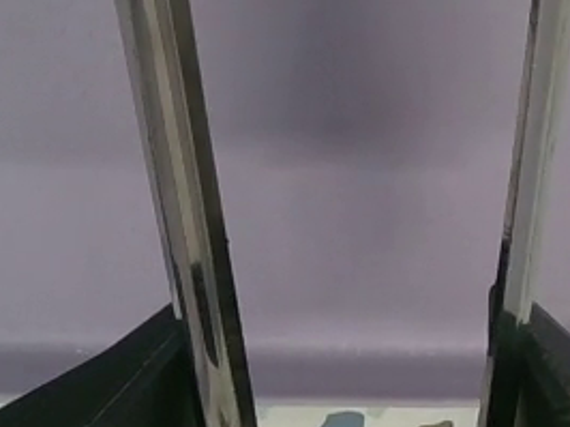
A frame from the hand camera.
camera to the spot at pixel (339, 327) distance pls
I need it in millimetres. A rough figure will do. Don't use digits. Two hundred millimetres
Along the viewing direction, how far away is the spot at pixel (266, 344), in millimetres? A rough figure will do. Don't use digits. Two hundred four millimetres
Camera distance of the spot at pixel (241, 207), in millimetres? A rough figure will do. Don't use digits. One hundred eighty-one millimetres
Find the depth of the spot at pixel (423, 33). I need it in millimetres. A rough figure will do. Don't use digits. One hundred fifty-four millimetres
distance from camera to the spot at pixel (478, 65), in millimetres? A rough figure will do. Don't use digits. One hundred fifty-seven millimetres
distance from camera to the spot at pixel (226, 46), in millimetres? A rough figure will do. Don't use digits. One hundred fifty-nine millimetres
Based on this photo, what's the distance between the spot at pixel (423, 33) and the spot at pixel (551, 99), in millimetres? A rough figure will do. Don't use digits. Thirty millimetres
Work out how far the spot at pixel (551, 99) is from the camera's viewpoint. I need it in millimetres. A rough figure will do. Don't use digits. One hundred sixty millimetres
